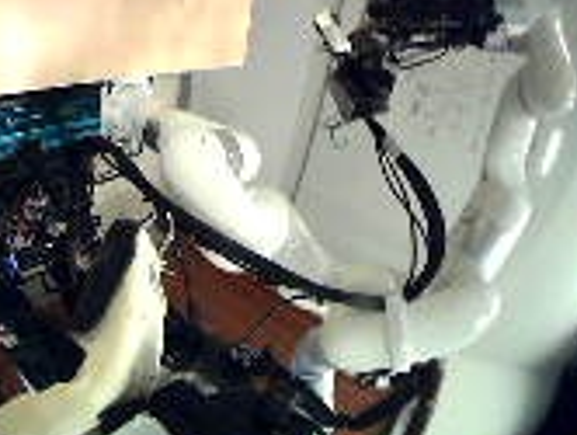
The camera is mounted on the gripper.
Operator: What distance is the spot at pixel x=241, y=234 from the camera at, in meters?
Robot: That's 0.343 m.
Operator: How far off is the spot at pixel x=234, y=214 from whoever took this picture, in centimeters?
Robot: I'd say 33.4 cm.
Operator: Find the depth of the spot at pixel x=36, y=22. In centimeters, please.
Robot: I'd estimate 17.2 cm.
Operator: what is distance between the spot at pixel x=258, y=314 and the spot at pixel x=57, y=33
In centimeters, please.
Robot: They're about 156.1 cm apart.
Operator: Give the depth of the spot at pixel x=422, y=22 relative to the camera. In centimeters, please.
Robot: The depth is 22.5 cm.
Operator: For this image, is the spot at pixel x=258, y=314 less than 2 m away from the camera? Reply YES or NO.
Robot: YES
